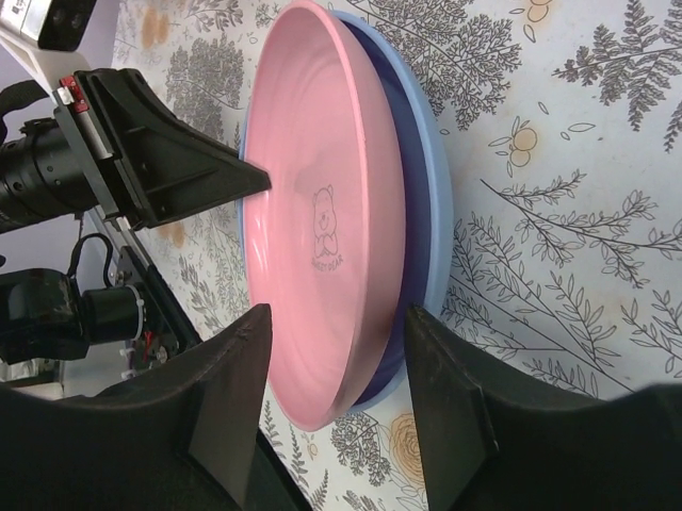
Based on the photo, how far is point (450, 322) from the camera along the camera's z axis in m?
0.208

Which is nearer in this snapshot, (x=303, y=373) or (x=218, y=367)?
(x=218, y=367)

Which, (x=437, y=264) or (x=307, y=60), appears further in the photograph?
(x=307, y=60)

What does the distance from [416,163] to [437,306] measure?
0.050m

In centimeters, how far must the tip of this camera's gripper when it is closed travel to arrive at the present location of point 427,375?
5.0

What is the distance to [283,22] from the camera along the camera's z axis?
198 millimetres

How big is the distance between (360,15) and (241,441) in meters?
0.237

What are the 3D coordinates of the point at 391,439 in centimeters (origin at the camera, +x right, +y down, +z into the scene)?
(2.9, 10.2, 23.7)

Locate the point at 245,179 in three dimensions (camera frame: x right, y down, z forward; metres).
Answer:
(-0.064, -0.054, 0.278)

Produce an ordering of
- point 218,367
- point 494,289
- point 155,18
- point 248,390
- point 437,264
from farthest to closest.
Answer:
point 155,18 → point 494,289 → point 437,264 → point 248,390 → point 218,367

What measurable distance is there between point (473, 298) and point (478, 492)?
0.135 m

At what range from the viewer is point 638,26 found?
15.0 centimetres

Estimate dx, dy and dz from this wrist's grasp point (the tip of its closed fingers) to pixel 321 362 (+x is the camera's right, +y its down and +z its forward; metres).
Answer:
(-0.009, 0.036, 0.078)

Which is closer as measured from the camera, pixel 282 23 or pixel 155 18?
pixel 282 23

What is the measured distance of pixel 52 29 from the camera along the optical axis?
243mm

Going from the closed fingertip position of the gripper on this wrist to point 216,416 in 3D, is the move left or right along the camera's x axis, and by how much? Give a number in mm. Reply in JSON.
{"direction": "left", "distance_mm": 24}

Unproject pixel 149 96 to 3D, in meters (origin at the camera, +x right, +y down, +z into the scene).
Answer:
(-0.129, -0.110, 0.280)

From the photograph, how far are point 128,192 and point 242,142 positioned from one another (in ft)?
0.260

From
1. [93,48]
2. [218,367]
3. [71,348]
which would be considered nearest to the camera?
[218,367]

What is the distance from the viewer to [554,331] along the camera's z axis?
17.3 centimetres

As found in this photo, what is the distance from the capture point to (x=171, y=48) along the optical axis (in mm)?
427

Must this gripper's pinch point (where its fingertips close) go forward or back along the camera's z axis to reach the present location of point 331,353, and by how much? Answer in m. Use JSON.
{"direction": "forward", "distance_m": 0.071}

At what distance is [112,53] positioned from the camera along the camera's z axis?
58.0cm

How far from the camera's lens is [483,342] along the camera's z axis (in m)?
0.196

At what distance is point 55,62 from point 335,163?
18.3 cm

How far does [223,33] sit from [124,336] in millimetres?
332

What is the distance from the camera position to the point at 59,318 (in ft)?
1.300
